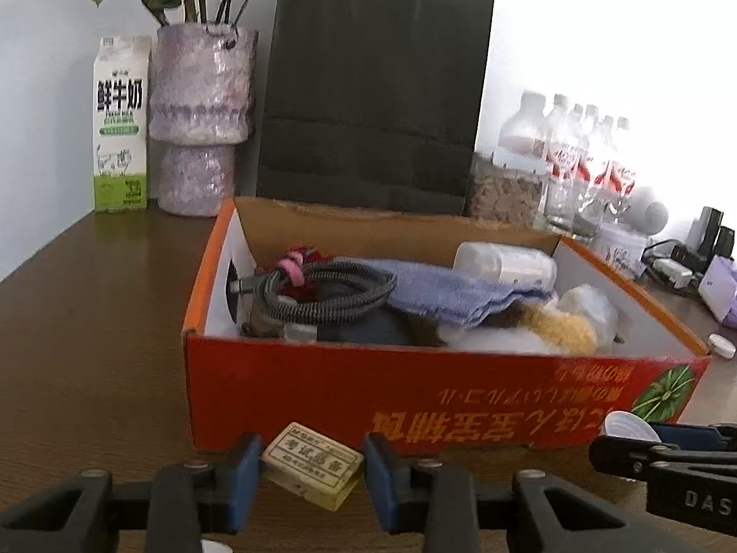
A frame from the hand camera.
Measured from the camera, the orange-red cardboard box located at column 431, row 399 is 21.7 cm away.
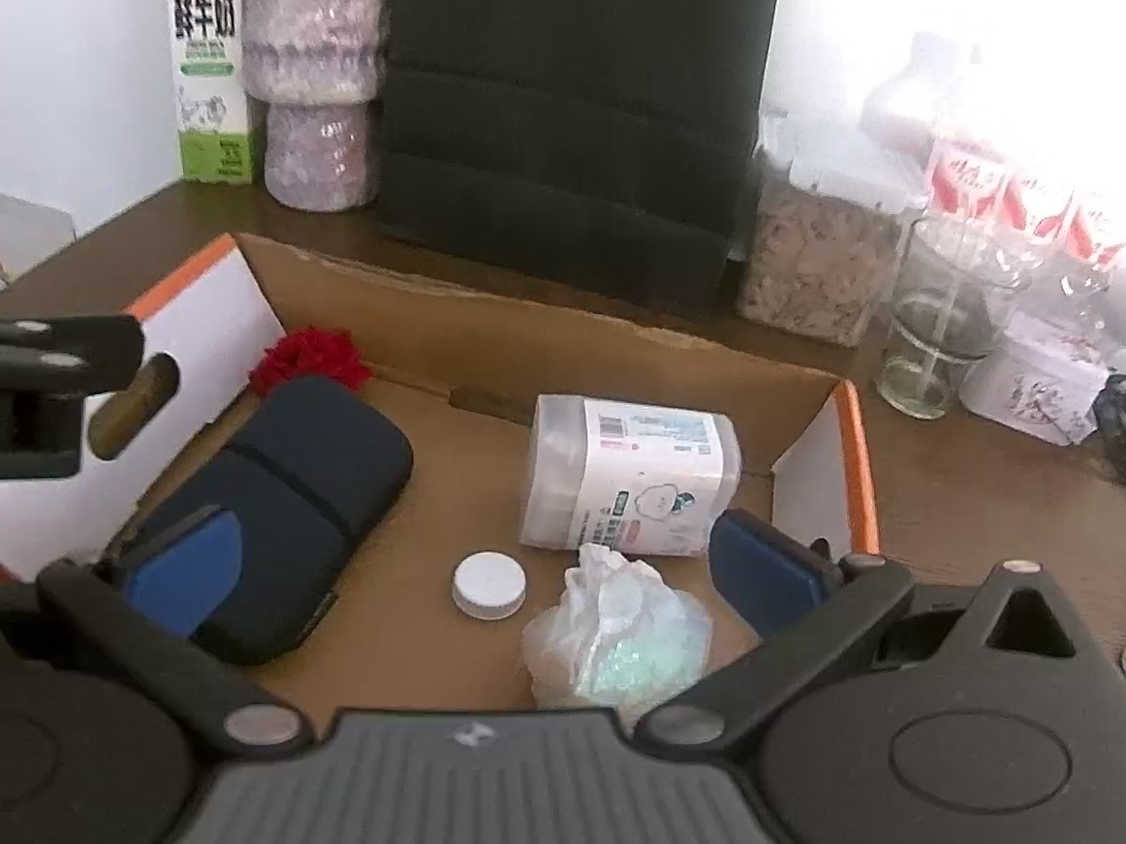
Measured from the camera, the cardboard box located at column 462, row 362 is 37.4 cm away.
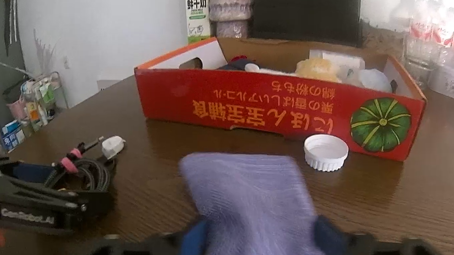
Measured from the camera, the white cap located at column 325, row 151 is 22.1 cm away.
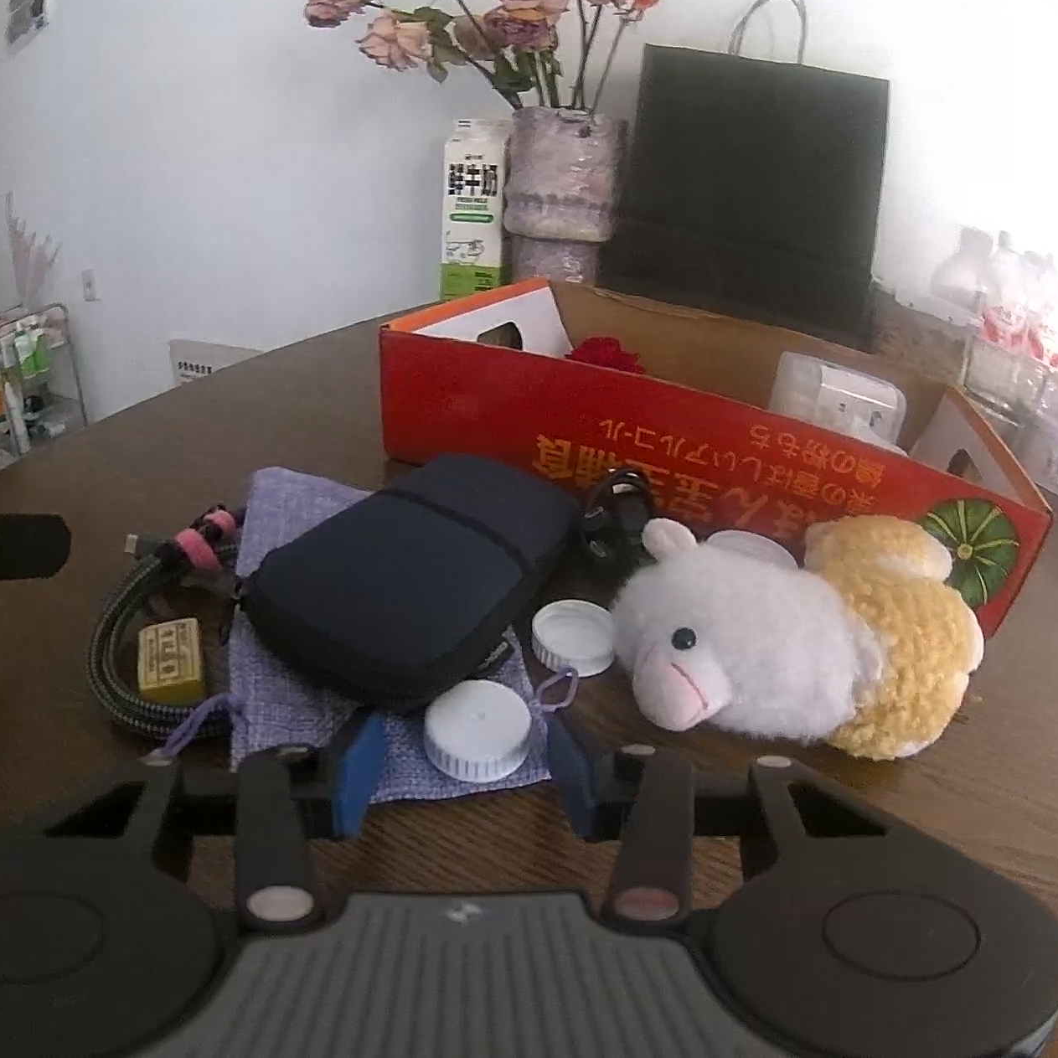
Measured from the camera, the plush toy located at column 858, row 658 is 14.5 cm away.
